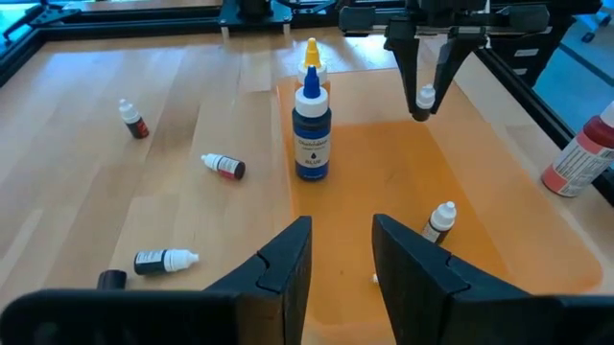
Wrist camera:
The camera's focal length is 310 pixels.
Prompt: Which should be considered closer to the gripper's fingertips, the blue bottle or the orange tray at (x=408, y=164)?
(a) the orange tray
(b) the blue bottle
Response: (b) the blue bottle

Prompt: If the robot picked up the blue bottle, which horizontal direction would it need to carry it to reach the cap at (x=444, y=215)?
(a) left
(b) right
Response: (b) right

Prompt: In the image, should the blue bottle move up or down to reach the cap at (x=444, y=215)?
(a) down
(b) up
Response: (a) down

